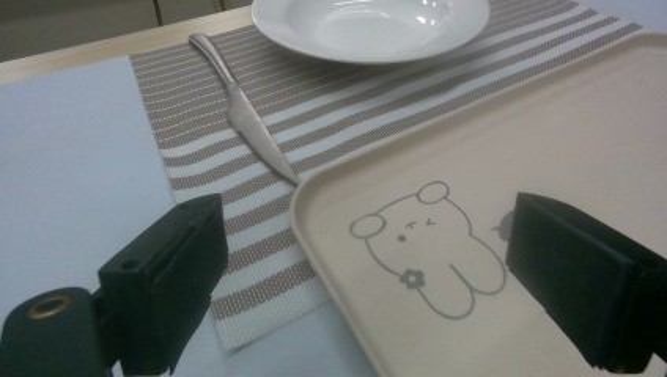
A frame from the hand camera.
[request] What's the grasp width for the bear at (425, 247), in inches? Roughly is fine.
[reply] approximately 3 in
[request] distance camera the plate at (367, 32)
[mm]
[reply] approximately 328 mm
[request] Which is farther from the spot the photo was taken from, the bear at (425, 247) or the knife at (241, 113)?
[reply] the knife
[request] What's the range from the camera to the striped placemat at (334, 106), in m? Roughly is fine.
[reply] approximately 0.26 m
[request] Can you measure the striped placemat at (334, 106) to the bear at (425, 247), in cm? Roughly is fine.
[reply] approximately 14 cm
